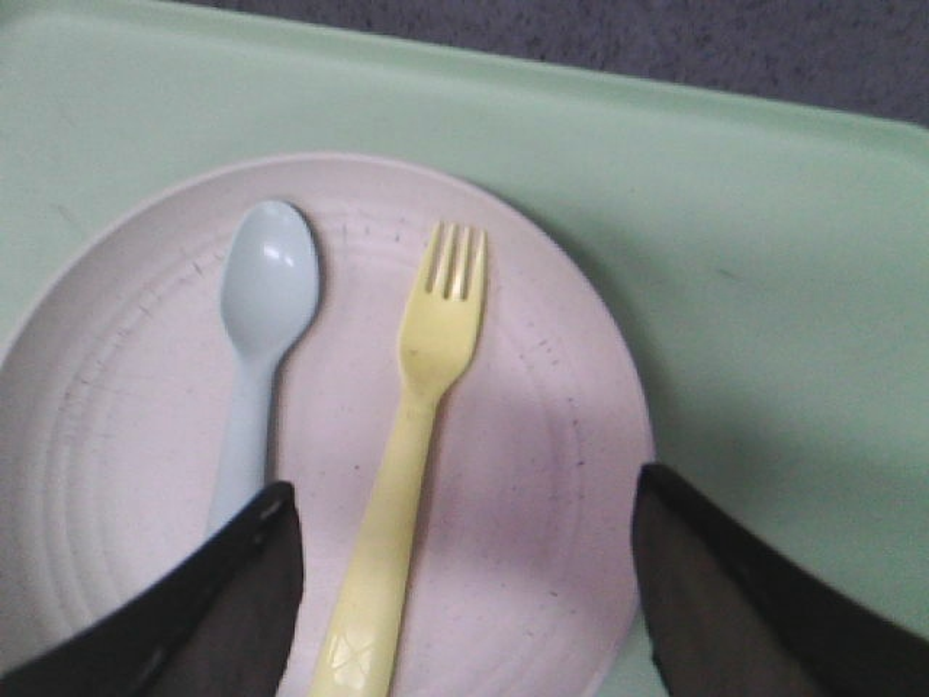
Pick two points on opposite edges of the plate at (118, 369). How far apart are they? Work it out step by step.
Actual size ≈ 15.1 cm
Edges: (324, 631), (328, 153)
Size in pixels = √((328 − 324)² + (631 − 153)²) = 478 px
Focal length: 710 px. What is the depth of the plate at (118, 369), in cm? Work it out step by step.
Distance from the camera = focal length × actual size ÷ size in pixels = 710 × 15.1 ÷ 478 = 22.4 cm
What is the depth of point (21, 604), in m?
0.208
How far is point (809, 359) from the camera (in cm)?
23.8
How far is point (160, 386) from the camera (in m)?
0.242
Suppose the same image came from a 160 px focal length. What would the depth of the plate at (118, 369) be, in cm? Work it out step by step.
Distance from the camera = focal length × actual size ÷ size in pixels = 160 × 15.1 ÷ 478 = 5.1 cm
